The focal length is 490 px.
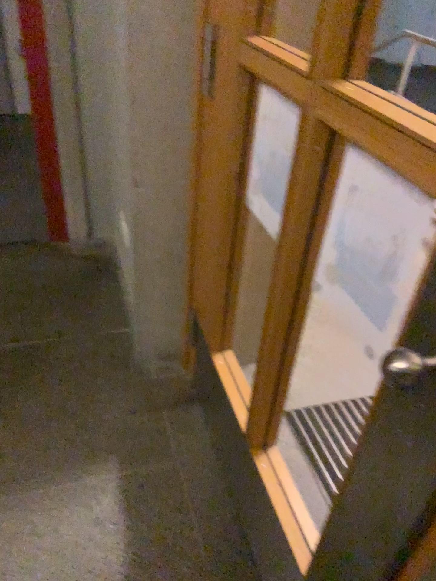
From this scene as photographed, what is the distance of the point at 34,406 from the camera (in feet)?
5.64

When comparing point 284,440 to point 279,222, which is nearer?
point 279,222

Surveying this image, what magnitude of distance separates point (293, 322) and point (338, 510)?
0.37m

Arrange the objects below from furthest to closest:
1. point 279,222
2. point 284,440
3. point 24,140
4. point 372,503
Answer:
1. point 24,140
2. point 284,440
3. point 279,222
4. point 372,503

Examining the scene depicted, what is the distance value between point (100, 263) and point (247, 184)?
150 cm

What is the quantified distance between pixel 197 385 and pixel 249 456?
466 millimetres

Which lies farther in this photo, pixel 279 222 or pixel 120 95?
pixel 120 95

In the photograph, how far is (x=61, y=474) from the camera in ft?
4.95

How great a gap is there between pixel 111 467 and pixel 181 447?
0.78ft

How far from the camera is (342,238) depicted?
798 millimetres

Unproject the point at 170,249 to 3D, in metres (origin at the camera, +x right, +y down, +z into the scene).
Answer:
(-0.16, -0.12, 1.65)

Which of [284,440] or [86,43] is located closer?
[284,440]

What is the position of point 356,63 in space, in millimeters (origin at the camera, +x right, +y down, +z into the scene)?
(214, -339, 747)

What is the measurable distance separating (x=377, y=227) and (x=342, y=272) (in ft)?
0.41

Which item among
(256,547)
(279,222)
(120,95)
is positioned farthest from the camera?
(120,95)

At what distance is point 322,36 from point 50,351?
160cm

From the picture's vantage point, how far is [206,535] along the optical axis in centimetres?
139

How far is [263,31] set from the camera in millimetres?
1019

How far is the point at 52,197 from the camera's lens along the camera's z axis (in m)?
2.56

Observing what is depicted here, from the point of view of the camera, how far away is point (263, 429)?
1210 millimetres

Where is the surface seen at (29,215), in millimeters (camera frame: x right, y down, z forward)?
(-1095, -401, 2844)

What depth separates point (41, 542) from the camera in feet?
4.40

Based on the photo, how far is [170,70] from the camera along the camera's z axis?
4.30ft
